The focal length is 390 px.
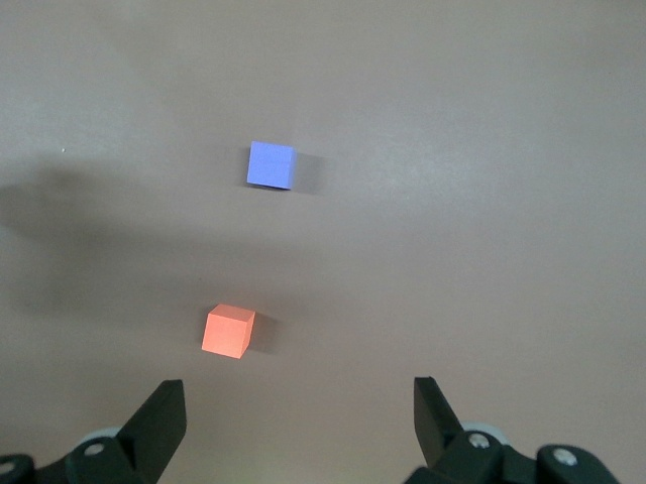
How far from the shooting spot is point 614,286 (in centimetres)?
61.7

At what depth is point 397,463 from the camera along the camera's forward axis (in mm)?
675

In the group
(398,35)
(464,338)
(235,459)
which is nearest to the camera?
(398,35)

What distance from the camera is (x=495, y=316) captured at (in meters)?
0.632

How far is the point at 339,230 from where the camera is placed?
0.625 metres

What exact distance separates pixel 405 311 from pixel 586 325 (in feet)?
0.966

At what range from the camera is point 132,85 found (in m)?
0.610

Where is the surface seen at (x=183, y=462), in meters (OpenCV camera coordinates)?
(-0.255, 0.393, 0.694)

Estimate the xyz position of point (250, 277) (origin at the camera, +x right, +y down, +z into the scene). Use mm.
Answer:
(-123, 56, 643)

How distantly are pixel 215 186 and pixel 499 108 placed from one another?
0.456 meters

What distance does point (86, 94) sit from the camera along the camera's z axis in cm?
61.5

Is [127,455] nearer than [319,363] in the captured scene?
Yes

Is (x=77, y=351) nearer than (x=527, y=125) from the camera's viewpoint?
No

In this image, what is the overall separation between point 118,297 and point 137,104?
0.320 meters

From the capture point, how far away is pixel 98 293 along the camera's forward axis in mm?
659

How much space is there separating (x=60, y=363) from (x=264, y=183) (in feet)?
1.624

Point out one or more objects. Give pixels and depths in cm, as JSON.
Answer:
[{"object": "orange block", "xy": [229, 331], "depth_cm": 59.5}, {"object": "purple block", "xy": [271, 164], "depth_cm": 56.0}]

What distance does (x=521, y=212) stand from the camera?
609mm
